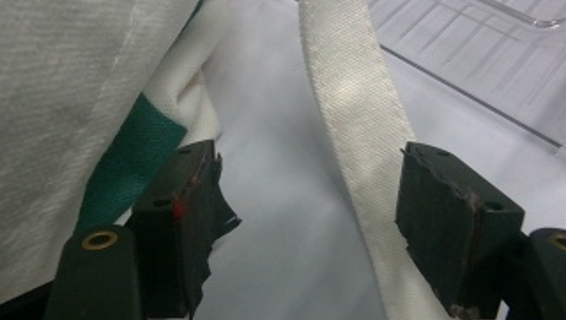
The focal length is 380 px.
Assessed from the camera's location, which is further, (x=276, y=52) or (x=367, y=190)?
(x=276, y=52)

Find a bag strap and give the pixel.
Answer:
(349, 114)

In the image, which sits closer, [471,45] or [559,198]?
[559,198]

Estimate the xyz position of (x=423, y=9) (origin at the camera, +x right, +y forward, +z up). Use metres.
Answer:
(0.057, 0.156, 0.061)

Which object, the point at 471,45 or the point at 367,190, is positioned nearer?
the point at 367,190

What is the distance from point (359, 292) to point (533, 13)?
134mm

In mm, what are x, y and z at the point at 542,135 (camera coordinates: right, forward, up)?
(83, 124, 8)

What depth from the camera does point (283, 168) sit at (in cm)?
12.1

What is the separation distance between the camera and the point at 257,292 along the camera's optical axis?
10.1cm

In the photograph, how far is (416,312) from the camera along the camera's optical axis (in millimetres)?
94

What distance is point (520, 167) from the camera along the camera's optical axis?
0.118m

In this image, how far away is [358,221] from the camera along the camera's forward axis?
0.360 feet

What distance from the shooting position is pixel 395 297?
0.098m

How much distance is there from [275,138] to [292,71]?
31 millimetres

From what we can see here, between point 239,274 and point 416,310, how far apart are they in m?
0.046

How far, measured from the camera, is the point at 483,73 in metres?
0.138

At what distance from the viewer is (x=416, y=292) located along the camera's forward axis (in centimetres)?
9.0

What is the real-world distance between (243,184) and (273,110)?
30 mm
